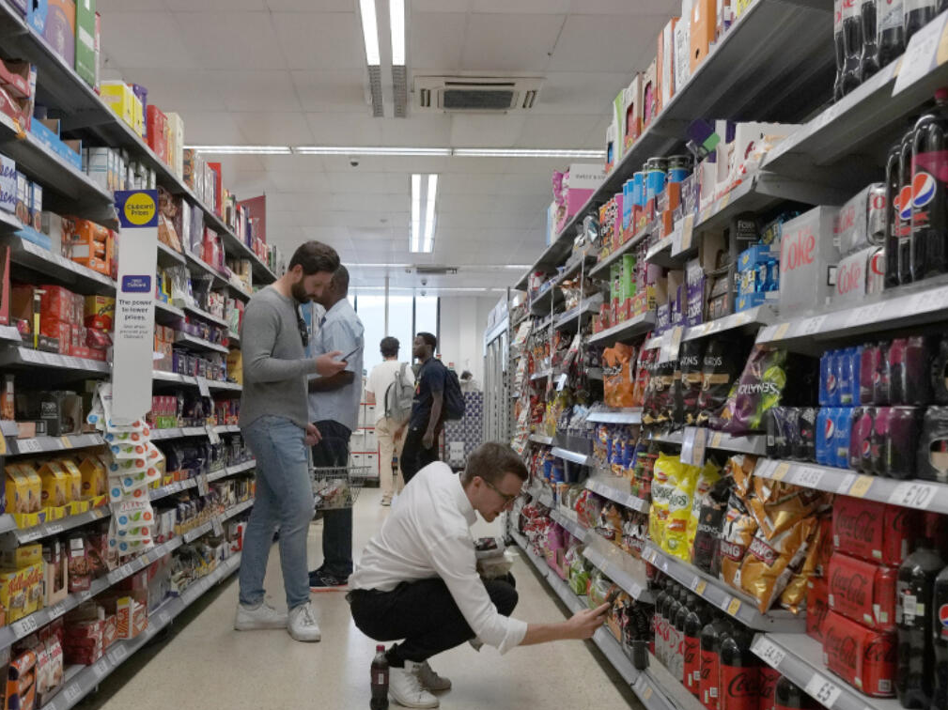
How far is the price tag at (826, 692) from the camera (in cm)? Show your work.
Opposite edges: (808, 681), (837, 700)
True size ≈ 7.0 cm
Size in pixels = sqrt((837 - 808)^2 + (700 - 681)^2) = 35 px
Focal length ≈ 820 px
Distance = focal length * true size / size in pixels = 820 * 7.0 / 35 = 164.0 cm
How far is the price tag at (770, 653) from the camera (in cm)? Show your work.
Opposite edges: (752, 640), (782, 661)
True size ≈ 8.6 cm
Size in pixels = sqrt((782 - 752)^2 + (661 - 640)^2) = 37 px
Distance = focal length * true size / size in pixels = 820 * 8.6 / 37 = 190.6 cm
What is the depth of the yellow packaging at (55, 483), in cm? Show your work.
Opposite edges: (57, 459), (57, 507)
True size ≈ 16.0 cm
Size in pixels = 507 - 459 = 48 px
Distance = focal length * true size / size in pixels = 820 * 16.0 / 48 = 273.3 cm
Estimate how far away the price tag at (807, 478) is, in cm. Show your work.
Opposite edges: (795, 472), (820, 481)
True size ≈ 5.9 cm
Size in pixels = sqrt((820 - 795)^2 + (481 - 472)^2) = 27 px
Distance = focal length * true size / size in pixels = 820 * 5.9 / 27 = 179.2 cm
